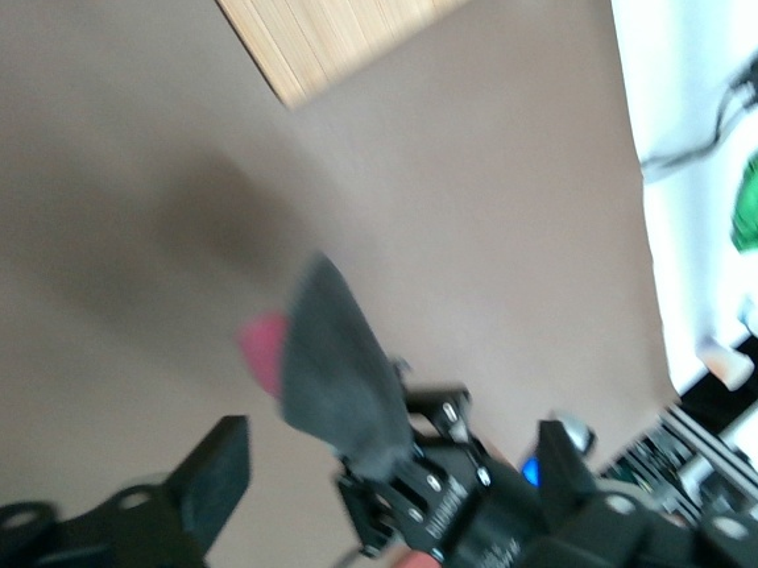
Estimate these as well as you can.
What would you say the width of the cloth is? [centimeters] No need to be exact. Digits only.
6
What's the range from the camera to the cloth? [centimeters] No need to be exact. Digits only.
25
